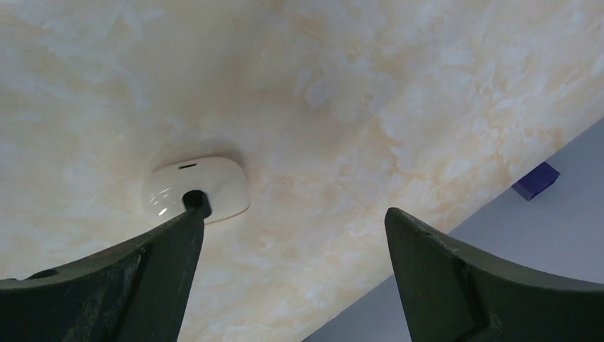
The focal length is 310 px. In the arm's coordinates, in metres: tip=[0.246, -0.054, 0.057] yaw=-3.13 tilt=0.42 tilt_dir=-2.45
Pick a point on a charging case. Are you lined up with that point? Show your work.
Charging case: pixel (214, 183)
Going straight down, the gripper lands at: (270, 166)
Error right in the picture ≈ -0.033 m
Error up in the picture ≈ 0.002 m
Picture right, in the arm's axes = (cos(yaw), sin(yaw)) = (cos(-3.13), sin(-3.13)) = (-1.000, -0.012)
Picture up, in the arm's axes = (-sin(yaw), cos(yaw)) = (0.012, -1.000)
Move = error right * picture right + error up * picture up = -0.033 * (-1.000, -0.012) + 0.002 * (0.012, -1.000) = (0.033, -0.002) m
New position = tip + move = (0.246, -0.054) + (0.033, -0.002) = (0.279, -0.056) m
Distance to move = sqrt(0.033^2 + (-0.002)^2) = 0.033 m
Lined up (within 0.02 m)? 0.033 >= 0.02, so no
